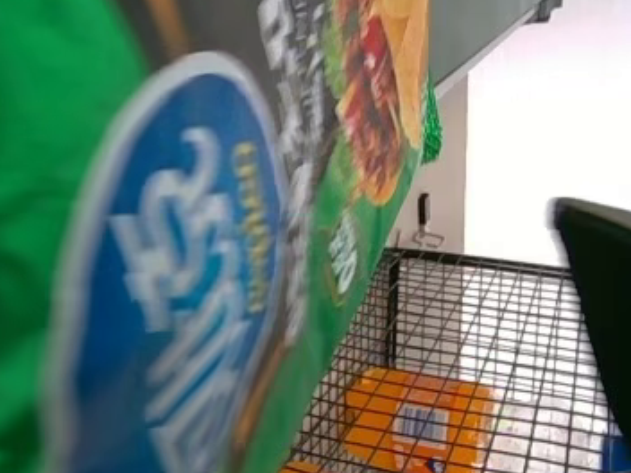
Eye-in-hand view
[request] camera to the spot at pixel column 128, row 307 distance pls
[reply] about 9.6 centimeters
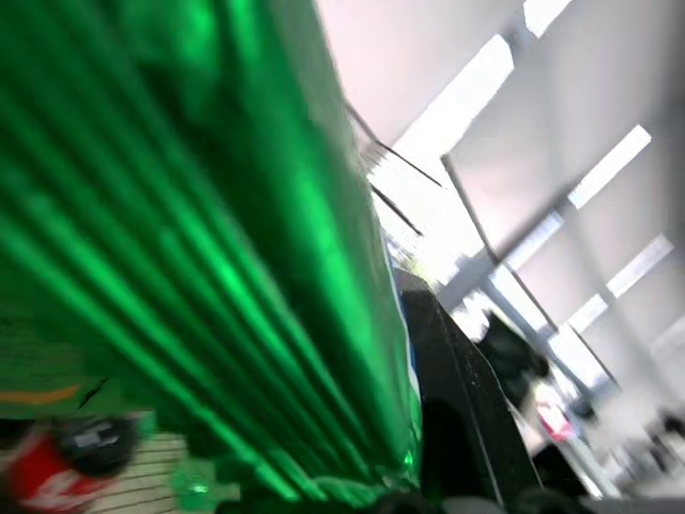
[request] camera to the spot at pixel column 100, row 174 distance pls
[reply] about 4.6 centimeters
